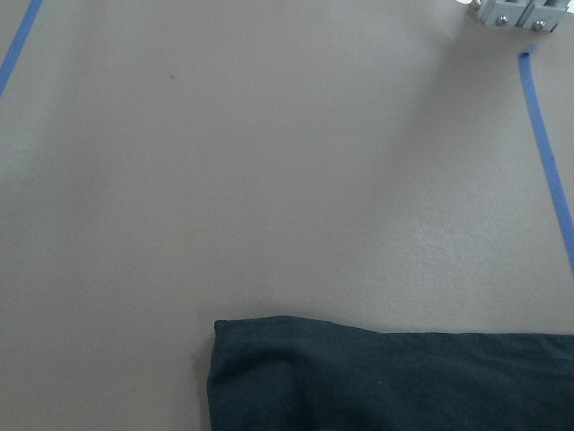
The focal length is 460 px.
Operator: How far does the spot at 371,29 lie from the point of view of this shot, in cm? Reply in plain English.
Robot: The spot at 371,29 appears at a camera distance of 39.1 centimetres.
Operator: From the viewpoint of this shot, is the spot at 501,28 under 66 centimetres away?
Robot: yes
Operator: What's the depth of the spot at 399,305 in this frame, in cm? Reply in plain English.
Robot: Along the camera's viewing axis, the spot at 399,305 is 27.7 centimetres out.
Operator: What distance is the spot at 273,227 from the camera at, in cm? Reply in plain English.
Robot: From the viewpoint of this photo, the spot at 273,227 is 29.4 centimetres away.
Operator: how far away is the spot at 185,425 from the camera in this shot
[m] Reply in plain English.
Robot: From the lens, the spot at 185,425 is about 0.233 metres away.
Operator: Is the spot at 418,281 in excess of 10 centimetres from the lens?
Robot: yes
